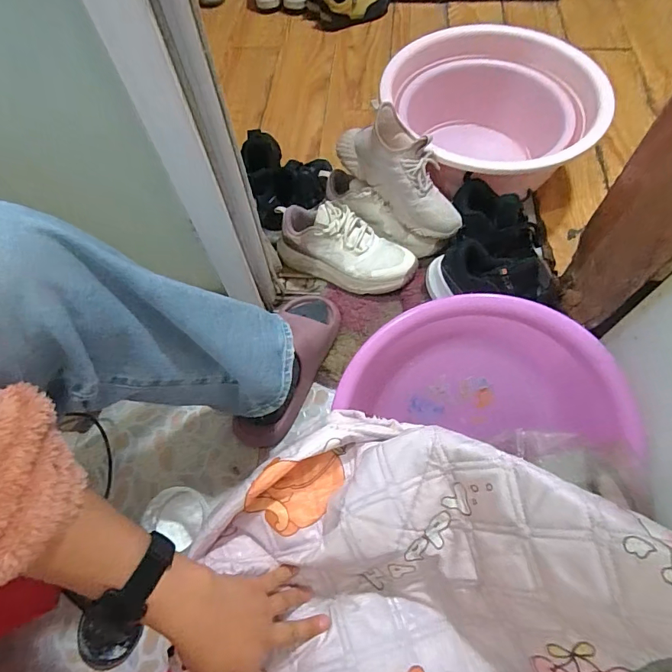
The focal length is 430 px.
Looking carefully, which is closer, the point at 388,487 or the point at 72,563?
the point at 72,563

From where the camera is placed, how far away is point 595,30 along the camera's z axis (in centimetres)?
116.1

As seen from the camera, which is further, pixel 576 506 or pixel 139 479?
pixel 139 479

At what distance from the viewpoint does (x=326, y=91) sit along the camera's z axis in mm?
1045

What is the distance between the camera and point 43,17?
1.156 feet

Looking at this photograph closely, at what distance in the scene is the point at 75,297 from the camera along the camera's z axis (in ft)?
1.10

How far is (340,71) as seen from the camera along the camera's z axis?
1063 millimetres

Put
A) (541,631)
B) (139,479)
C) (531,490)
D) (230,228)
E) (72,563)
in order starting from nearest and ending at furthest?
(72,563)
(531,490)
(541,631)
(230,228)
(139,479)

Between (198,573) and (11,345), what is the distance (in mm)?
233

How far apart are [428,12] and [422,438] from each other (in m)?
1.25

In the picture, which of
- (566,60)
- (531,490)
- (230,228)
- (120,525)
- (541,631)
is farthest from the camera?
(566,60)

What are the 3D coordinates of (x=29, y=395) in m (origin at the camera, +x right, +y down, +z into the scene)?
(-0.218, 0.042, 0.303)

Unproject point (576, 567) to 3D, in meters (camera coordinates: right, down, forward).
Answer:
(0.195, 0.189, 0.364)

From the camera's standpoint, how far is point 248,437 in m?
0.67

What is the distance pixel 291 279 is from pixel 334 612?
0.52 metres

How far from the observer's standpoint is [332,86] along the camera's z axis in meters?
1.05

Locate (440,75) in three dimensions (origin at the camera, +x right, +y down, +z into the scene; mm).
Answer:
(207, -518, 866)

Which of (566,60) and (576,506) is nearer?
(576,506)

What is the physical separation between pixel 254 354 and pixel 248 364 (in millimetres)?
16

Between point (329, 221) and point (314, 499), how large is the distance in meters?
0.44

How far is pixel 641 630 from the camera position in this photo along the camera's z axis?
351mm

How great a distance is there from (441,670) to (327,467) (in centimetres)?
22.4

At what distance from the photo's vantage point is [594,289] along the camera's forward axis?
594 millimetres
